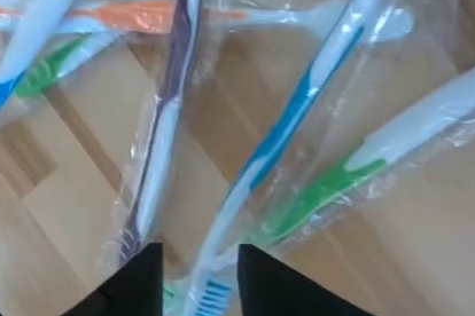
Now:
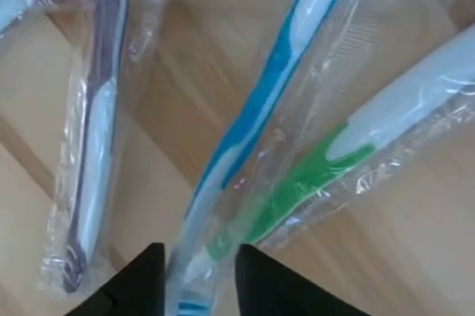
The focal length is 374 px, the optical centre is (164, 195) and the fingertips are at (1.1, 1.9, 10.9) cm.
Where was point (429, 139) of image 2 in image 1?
[432, 156]
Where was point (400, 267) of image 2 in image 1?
[407, 265]
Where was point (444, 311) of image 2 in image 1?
[447, 309]
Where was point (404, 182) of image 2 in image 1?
[410, 191]
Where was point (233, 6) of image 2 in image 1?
[275, 45]
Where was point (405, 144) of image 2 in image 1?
[411, 160]
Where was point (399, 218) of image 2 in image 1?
[406, 222]
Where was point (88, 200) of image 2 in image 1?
[148, 191]
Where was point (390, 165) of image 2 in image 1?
[398, 176]
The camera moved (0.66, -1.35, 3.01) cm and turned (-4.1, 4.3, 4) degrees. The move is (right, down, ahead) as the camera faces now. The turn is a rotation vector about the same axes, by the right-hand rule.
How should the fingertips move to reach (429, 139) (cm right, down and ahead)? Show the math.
Match in image 1: (432, 156)
Lens distortion: small
Corrected for the turn = (432, 156) rotated by (4.1, -4.3, -4) degrees = (390, 114)
Shift in x = 390 − 429 = -39 px
Pixels from centre = 390 − 164 = 226 px
Depth = (focal length × move right − pixels from centre × move ahead) ÷ shift = (374 × 0.66 − 226 × 3.01) ÷ (-39) = (246.84 − 680.26) ÷ (-39) = -433.42 ÷ (-39) = 11.1 cm
Right of the camera = (x − centre x) × depth ÷ focal length = (429 − 164) × 11.1 ÷ 374 = 7.9 cm
Down from the camera = (y − centre y) × depth ÷ focal length = (139 − 195) × 11.1 ÷ 374 = -1.7 cm
Offset = (right, down, depth) − fingertips = (7.9, -1.7, 11.1) − (1.1, 1.9, 10.9) = (6.8, -3.6, 0.2) cm
Between the fingers? no
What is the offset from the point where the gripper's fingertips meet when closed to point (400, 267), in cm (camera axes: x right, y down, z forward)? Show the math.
Match in image 1: (407, 265)
Lens distortion: small
Corrected for the turn = (407, 265) rotated by (4.1, -4.3, -4) degrees = (370, 220)
Shift in y = 220 − 267 = -47 px
Pixels from centre = 220 − 195 = 25 px
Depth = (focal length × move down − pixels from centre × move ahead) ÷ shift = (374 × (-1.35) − 25 × 3.01) ÷ (-47) = (-504.9 − 75.25) ÷ (-47) = -580.15 ÷ (-47) = 12.3 cm
Right of the camera = (x − centre x) × depth ÷ focal length = (400 − 164) × 12.3 ÷ 374 = 7.8 cm
Down from the camera = (y − centre y) × depth ÷ focal length = (267 − 195) × 12.3 ÷ 374 = 2.4 cm
Offset = (right, down, depth) − fingertips = (7.8, 2.4, 12.3) − (1.1, 1.9, 10.9) = (6.7, 0.5, 1.4) cm
Between the fingers? no
